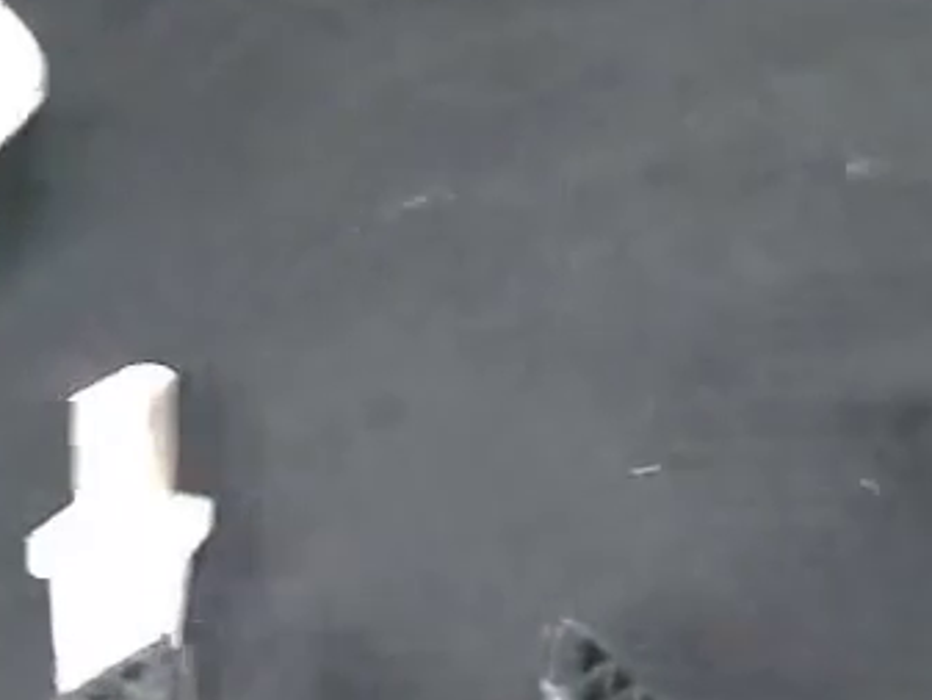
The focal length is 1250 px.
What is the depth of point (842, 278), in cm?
14.5
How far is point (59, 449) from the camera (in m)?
0.14
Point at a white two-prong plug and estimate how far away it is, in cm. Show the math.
Position in the image: (114, 554)
Edge pixels: (29, 545), (212, 501)
Apparent size = sqrt((212 - 29)^2 + (545 - 501)^2) = 188 px
Real size ≈ 2.1 cm
Distance from the camera = focal length * real size / apparent size = 1250 * 2.1 / 188 = 14.0 cm
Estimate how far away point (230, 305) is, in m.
0.14
